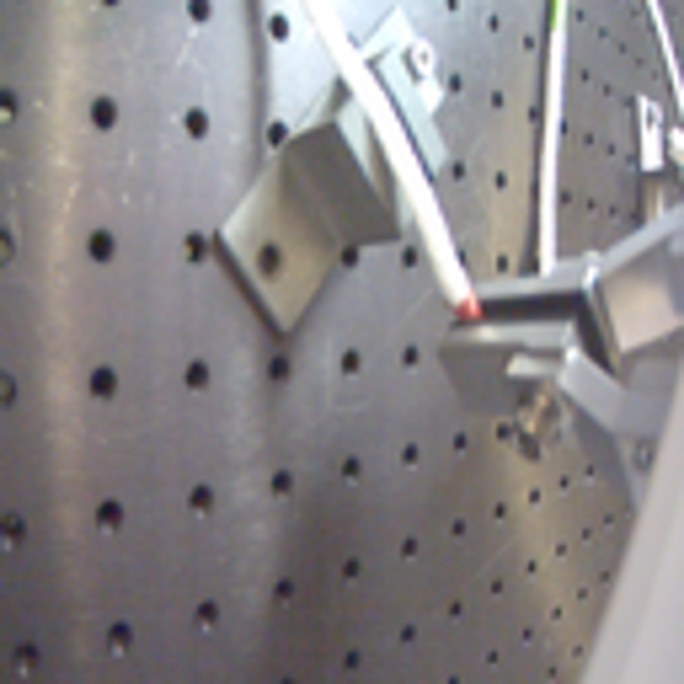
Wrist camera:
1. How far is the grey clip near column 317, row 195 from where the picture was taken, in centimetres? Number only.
15.3
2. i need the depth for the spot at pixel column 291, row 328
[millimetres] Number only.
155
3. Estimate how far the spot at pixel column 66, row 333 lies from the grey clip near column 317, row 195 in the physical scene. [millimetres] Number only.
72
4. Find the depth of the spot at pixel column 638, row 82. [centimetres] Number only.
29.0
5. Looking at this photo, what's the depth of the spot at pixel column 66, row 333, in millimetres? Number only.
118
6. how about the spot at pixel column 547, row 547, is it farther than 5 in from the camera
Yes.
